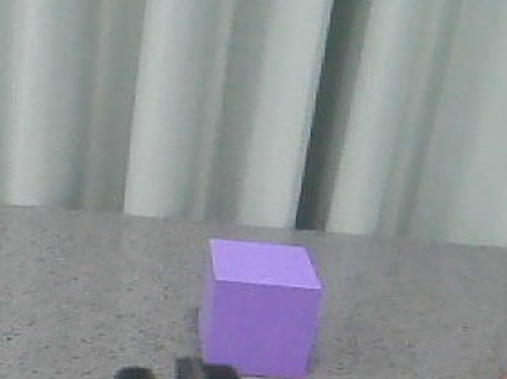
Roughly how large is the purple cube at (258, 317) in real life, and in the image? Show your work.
True size ≈ 8.0 cm
Edge pixels: (251, 375), (269, 244)
Size in the image = √((269 - 251)² + (375 - 244)²) = 132 px
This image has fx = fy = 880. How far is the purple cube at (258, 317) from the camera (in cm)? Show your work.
Depth = focal length × true size / size in the image = 880 × 8.0 / 132 = 53.3 cm
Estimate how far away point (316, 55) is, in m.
0.70
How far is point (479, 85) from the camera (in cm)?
74.0
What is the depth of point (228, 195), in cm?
76.1
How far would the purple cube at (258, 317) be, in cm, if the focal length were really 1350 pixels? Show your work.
Depth = focal length × true size / size in the image = 1350 × 8.0 / 132 = 81.8 cm
